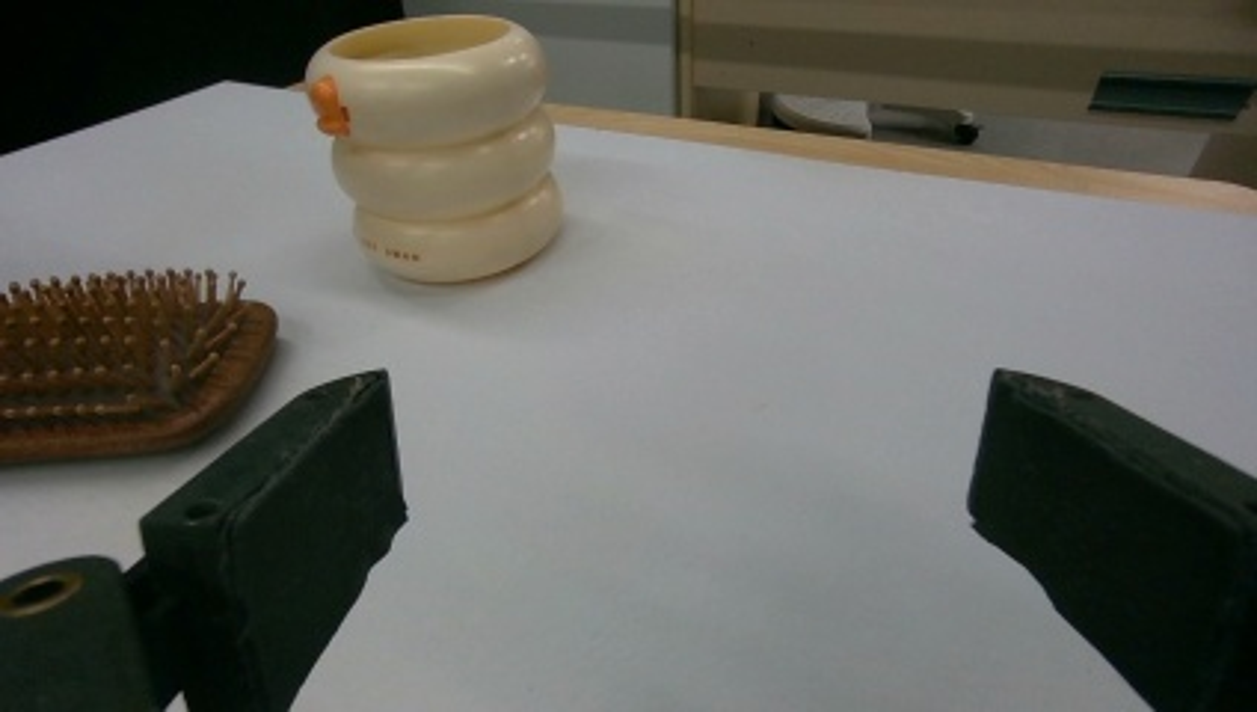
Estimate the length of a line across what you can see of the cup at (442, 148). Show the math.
Real span ~ 9.6 cm
Edges: (332, 165), (552, 133)
Span in the image = sqrt((552 - 332)**2 + (165 - 133)**2) = 222 px
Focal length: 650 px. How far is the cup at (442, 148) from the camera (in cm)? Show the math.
Depth = focal length * real span / span in the image = 650 * 9.6 / 222 = 28.1 cm
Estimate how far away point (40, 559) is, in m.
0.194
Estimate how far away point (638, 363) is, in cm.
25.2
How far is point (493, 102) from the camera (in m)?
0.260
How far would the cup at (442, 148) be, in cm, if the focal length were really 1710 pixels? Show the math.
Depth = focal length * real span / span in the image = 1710 * 9.6 / 222 = 73.9 cm
